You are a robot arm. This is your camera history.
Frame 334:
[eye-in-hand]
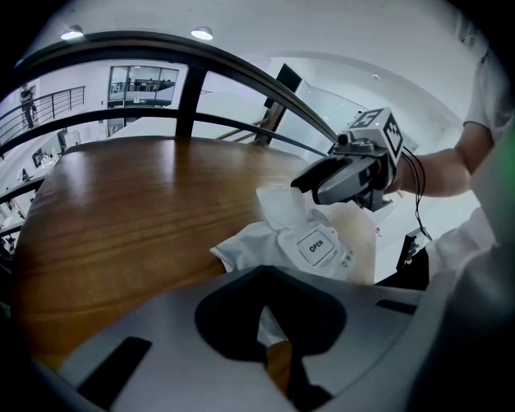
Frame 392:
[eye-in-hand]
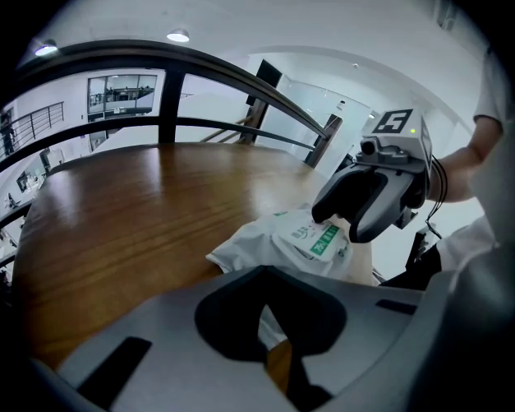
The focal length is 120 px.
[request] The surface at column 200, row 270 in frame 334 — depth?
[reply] ~11.5 cm
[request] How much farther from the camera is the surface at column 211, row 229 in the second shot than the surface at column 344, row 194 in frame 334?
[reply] 2.9 cm
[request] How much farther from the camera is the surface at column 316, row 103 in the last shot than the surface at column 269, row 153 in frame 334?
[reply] 217.0 cm
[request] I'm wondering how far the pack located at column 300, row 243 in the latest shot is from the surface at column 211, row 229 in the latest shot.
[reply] ~11.3 cm
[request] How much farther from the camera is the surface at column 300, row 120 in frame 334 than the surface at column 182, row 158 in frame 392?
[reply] 290.5 cm
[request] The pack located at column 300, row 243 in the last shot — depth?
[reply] ~12.7 cm
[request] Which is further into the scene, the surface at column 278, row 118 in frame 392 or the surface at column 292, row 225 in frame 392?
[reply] the surface at column 278, row 118 in frame 392
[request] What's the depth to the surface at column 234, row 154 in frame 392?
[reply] ~38.2 cm
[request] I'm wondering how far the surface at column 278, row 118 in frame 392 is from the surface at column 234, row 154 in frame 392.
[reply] ~390.8 cm
